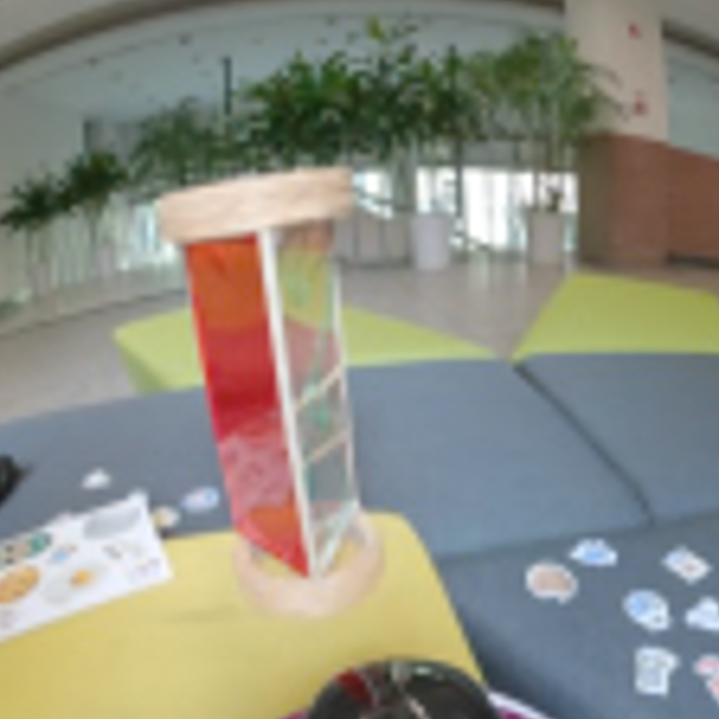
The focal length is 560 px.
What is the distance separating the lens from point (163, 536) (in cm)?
50.2

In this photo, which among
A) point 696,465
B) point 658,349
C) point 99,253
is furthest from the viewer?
point 99,253

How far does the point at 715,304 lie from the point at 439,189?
387.1 centimetres

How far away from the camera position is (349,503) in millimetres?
362

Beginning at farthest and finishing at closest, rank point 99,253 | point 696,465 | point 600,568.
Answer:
point 99,253 > point 696,465 > point 600,568

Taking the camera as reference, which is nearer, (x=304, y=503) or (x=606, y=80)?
(x=304, y=503)

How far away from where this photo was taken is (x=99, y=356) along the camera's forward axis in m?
2.857

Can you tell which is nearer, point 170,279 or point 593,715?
point 593,715

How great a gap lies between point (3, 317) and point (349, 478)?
6.076 meters

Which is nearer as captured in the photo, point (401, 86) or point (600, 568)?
point (600, 568)

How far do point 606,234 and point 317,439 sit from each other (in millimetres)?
4747

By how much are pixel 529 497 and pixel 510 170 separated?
16.045 ft

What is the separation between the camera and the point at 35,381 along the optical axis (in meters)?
2.641

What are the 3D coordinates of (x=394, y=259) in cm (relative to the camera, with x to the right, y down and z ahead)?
(28.9, -86.2, 474.9)

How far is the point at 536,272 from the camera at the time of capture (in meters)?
4.095

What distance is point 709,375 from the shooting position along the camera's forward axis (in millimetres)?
839

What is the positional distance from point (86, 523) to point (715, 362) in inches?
40.41

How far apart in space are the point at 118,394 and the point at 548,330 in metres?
1.808

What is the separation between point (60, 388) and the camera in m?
2.441

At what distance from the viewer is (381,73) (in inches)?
149.83

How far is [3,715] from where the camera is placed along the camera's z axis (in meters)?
0.245

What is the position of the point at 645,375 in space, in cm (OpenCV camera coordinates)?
(46.3, 0.5, 83.9)

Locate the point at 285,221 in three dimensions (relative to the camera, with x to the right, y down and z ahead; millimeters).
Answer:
(-35, -67, 261)
